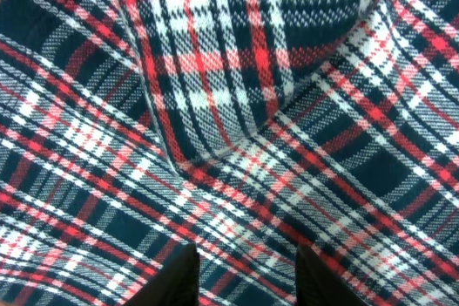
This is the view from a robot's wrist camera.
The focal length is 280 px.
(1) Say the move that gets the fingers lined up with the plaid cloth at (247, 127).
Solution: right 0 mm, then up 37 mm
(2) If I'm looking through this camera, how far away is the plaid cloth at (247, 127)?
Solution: ~102 mm
